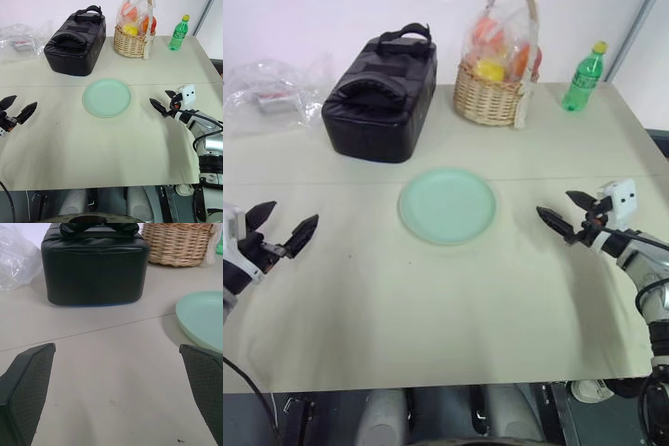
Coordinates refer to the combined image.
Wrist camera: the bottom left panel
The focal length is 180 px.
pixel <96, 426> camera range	0.166 m.
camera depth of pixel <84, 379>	0.209 m.
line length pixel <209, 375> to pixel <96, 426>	0.123 m.
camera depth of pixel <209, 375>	0.078 m.
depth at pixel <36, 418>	0.072 m.
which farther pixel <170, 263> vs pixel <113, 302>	Pixel <170, 263>.
